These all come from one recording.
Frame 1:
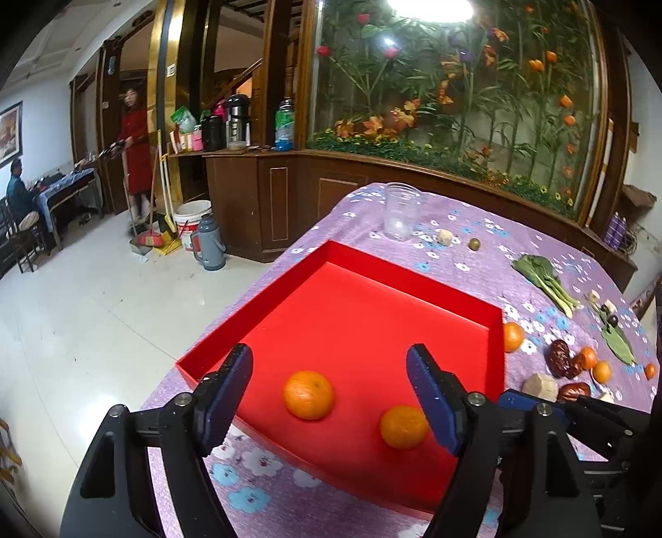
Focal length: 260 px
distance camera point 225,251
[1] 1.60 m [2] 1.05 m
[1] 1.60 m

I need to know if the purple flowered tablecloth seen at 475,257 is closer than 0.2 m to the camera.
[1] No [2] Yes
[1] No

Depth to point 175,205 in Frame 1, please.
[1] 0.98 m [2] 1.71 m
[2] 1.71 m

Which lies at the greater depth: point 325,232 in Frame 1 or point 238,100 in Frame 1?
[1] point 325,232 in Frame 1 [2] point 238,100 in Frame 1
[2] point 238,100 in Frame 1

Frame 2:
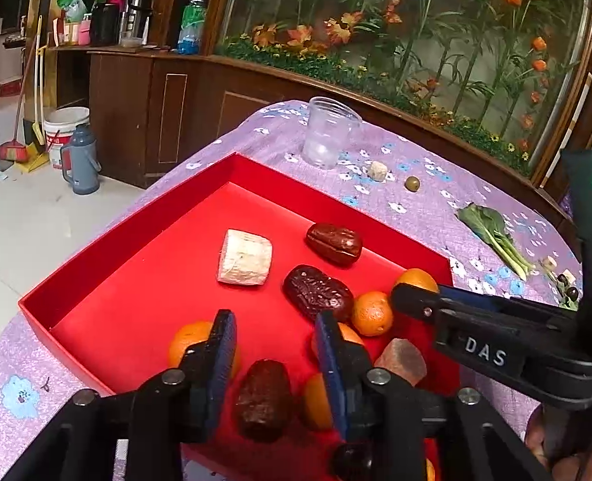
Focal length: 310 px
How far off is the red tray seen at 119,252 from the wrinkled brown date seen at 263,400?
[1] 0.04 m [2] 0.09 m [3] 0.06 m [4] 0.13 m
[4] 0.13 m

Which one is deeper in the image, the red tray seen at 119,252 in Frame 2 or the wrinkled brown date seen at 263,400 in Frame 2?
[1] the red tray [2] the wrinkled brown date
[1] the red tray

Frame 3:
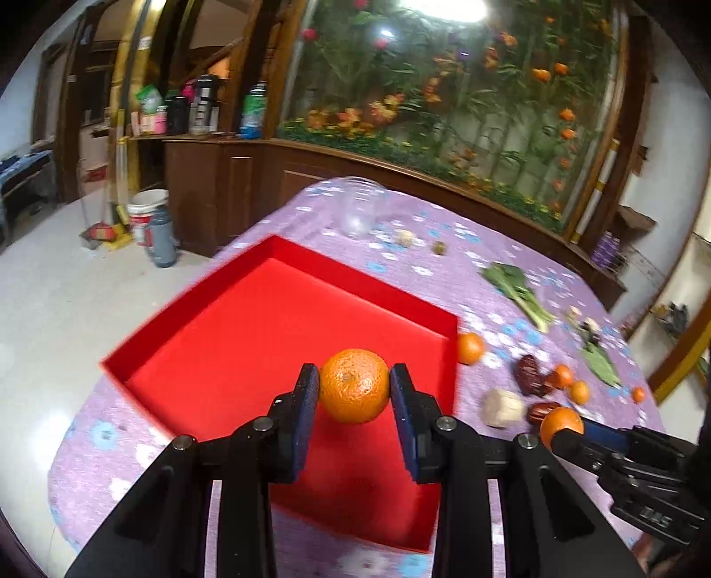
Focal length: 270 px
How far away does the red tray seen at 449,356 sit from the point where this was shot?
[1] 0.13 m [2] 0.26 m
[2] 0.26 m

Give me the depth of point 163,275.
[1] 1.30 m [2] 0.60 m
[1] 1.30 m

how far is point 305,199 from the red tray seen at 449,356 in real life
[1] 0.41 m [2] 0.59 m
[1] 0.41 m

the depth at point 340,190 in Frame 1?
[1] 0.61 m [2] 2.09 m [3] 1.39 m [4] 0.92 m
[3] 1.39 m

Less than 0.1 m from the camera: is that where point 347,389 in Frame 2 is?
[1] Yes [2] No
[1] Yes

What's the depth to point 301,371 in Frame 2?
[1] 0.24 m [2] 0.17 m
[2] 0.17 m

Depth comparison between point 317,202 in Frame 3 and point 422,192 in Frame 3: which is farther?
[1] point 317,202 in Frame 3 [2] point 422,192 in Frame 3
[2] point 422,192 in Frame 3

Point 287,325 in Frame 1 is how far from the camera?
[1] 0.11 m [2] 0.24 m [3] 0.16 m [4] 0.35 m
[2] 0.24 m

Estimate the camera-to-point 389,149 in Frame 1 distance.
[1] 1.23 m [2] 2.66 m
[1] 1.23 m

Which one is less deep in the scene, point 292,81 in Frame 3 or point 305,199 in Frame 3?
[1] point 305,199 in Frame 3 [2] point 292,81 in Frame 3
[1] point 305,199 in Frame 3

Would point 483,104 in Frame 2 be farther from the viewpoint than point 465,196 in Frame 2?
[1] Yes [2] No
[1] Yes

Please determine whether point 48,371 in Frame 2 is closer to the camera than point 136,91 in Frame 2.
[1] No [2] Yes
[2] Yes

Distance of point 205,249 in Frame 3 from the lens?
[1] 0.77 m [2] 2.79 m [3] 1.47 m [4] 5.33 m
[3] 1.47 m

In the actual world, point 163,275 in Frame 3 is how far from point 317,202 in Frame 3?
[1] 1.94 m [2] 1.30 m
[2] 1.30 m

